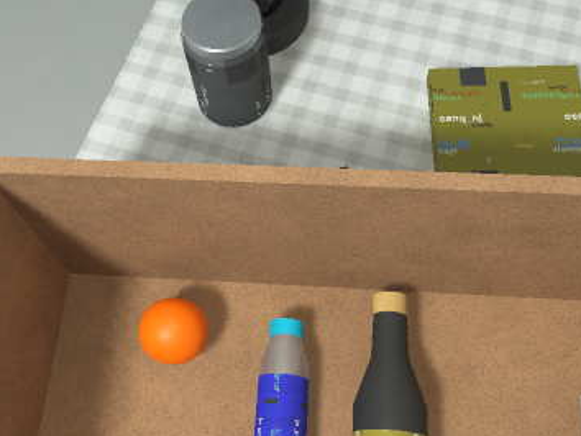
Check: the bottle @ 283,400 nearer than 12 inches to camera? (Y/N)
N
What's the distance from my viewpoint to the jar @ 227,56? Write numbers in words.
twenty-seven inches
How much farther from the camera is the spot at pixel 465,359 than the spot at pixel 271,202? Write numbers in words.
five inches
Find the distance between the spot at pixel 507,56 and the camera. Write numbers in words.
thirty-two inches
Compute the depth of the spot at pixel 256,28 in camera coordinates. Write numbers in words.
twenty-seven inches
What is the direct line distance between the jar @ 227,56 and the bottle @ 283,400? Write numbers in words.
twelve inches
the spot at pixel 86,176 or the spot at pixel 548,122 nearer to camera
the spot at pixel 86,176
